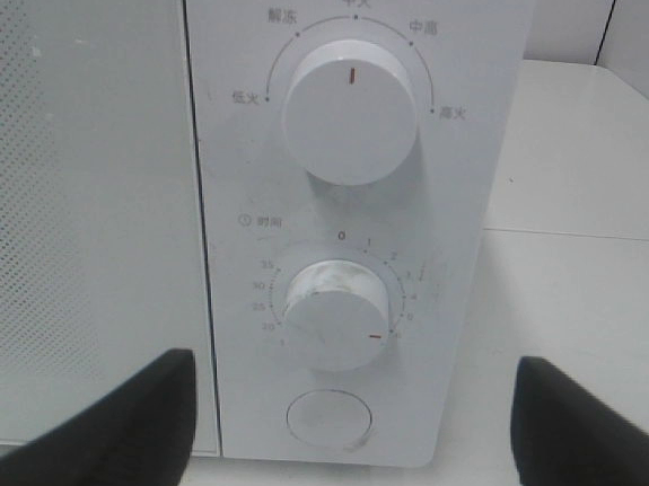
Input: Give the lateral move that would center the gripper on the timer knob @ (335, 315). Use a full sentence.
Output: The arm's lateral step to align the jaws with the timer knob @ (335, 315) is 0.007 metres left.
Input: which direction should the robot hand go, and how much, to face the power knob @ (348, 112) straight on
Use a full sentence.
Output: Centering the claw on the power knob @ (348, 112) means moving it 0.003 metres left and 0.052 metres up.
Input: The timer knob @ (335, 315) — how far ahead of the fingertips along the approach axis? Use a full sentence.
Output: The forward distance from the fingertips along the tool axis to the timer knob @ (335, 315) is 0.063 metres.
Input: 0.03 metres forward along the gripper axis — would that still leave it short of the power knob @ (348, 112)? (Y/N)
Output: Y
